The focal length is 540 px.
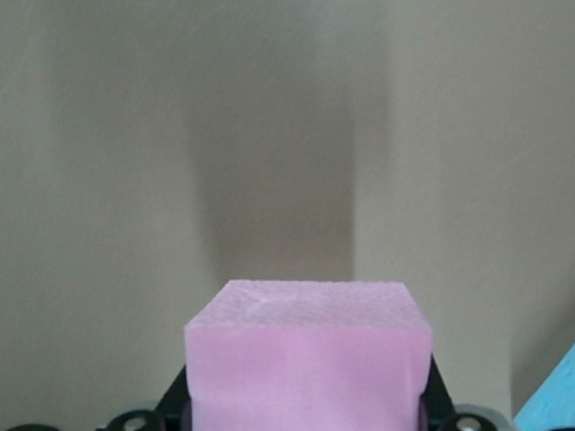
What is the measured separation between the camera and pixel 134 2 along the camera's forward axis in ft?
0.780

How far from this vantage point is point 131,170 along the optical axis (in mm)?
249

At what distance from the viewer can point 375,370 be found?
0.425ft

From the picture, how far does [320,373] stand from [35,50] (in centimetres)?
19.4

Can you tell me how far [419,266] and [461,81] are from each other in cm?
9.0

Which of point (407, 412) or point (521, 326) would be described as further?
point (521, 326)

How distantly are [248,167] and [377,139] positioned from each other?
0.199 ft

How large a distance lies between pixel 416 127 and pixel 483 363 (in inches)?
4.81

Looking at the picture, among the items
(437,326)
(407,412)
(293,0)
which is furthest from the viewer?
(437,326)

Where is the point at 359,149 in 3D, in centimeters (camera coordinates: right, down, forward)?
(3.4, -3.1, 24.7)

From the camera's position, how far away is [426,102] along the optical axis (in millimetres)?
244

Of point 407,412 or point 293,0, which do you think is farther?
point 293,0

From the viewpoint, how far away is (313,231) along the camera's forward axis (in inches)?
9.95

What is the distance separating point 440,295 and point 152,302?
0.136 meters

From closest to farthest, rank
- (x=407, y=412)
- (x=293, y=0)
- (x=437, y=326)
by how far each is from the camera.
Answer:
(x=407, y=412) < (x=293, y=0) < (x=437, y=326)

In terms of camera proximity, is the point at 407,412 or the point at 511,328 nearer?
the point at 407,412

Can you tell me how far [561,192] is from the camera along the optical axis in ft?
0.819

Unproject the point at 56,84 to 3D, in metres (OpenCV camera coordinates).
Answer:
(-0.100, -0.058, 0.243)

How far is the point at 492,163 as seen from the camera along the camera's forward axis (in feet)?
0.812

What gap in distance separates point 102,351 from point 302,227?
0.356 ft

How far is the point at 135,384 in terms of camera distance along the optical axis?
0.865ft

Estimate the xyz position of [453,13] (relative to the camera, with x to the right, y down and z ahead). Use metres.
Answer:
(0.076, -0.093, 0.237)

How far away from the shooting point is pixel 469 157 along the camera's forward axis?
0.247 metres
